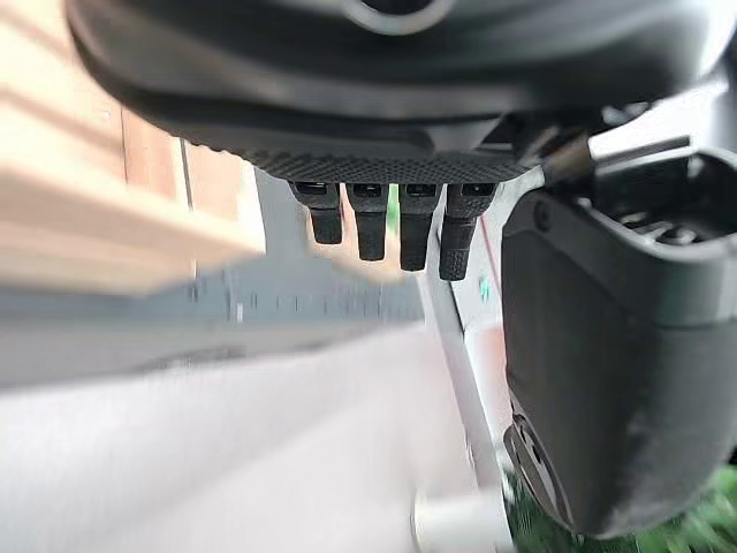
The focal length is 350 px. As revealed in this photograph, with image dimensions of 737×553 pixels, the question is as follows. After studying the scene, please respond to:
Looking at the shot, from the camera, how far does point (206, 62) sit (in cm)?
4.7

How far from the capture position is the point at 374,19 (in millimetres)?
43

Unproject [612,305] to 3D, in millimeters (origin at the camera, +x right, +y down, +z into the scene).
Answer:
(39, 3, 61)

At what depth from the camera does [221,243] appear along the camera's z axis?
0.800ft

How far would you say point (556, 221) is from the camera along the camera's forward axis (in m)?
0.065

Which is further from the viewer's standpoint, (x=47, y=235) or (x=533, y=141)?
(x=47, y=235)

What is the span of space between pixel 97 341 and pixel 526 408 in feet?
1.041

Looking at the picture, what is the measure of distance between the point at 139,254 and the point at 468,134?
0.786ft

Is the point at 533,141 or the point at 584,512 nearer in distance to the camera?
the point at 533,141

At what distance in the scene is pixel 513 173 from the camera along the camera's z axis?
2.95 inches

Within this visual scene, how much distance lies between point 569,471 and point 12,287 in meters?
0.308

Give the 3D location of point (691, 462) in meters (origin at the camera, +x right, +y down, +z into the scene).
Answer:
(0.054, 0.031, 0.062)

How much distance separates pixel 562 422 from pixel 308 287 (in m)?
0.515

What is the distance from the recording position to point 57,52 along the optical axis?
0.289 m

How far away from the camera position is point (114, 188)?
17.2 centimetres

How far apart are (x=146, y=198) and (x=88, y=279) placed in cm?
9.2

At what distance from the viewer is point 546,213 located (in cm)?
6.7

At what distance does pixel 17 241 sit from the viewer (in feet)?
0.570

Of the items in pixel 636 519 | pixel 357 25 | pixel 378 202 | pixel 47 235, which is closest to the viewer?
pixel 357 25

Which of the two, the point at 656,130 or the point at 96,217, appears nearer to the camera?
the point at 656,130

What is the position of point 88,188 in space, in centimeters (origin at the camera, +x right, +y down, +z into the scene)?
(-14.0, -4.6, 16.0)

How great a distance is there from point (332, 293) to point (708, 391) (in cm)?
60.2

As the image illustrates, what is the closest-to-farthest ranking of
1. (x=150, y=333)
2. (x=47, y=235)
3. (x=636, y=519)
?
(x=636, y=519) → (x=47, y=235) → (x=150, y=333)
